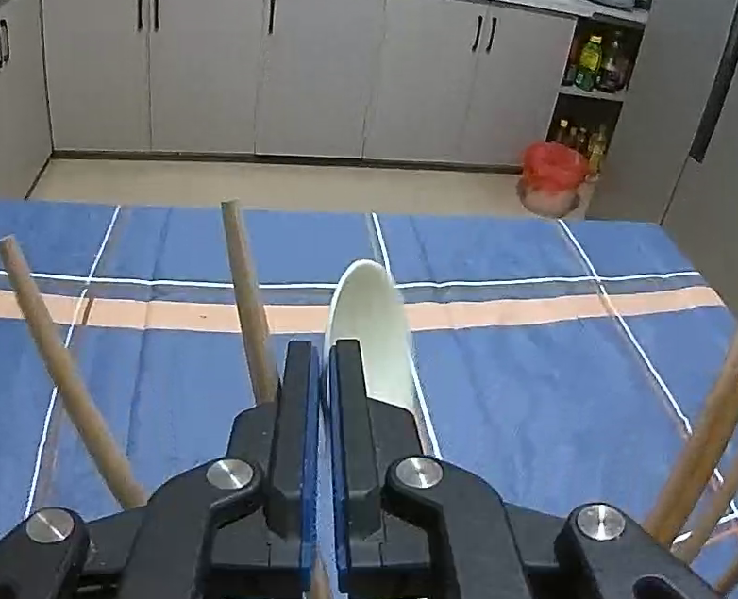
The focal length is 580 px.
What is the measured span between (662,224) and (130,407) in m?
1.768

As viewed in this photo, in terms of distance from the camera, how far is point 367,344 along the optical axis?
0.480ft

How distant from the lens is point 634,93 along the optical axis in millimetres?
1746

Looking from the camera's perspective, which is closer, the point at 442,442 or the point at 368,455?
the point at 368,455

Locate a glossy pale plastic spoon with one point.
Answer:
(372, 334)

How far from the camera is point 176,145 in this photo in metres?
2.040

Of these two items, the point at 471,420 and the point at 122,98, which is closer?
the point at 471,420

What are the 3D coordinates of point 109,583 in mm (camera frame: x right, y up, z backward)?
(-33, -39, -65)

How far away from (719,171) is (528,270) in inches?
51.72

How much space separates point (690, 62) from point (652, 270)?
136.0 centimetres

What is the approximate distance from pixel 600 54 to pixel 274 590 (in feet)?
8.266

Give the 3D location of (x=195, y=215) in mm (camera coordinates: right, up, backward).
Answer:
(-144, 68, -465)

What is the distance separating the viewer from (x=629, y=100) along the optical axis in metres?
1.767

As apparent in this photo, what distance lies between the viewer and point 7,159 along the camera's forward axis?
148.6 centimetres

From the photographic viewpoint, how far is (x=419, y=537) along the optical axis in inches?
3.05

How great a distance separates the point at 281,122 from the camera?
6.752 feet

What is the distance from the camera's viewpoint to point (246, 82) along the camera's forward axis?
1.924 m

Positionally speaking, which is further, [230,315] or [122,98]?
[122,98]
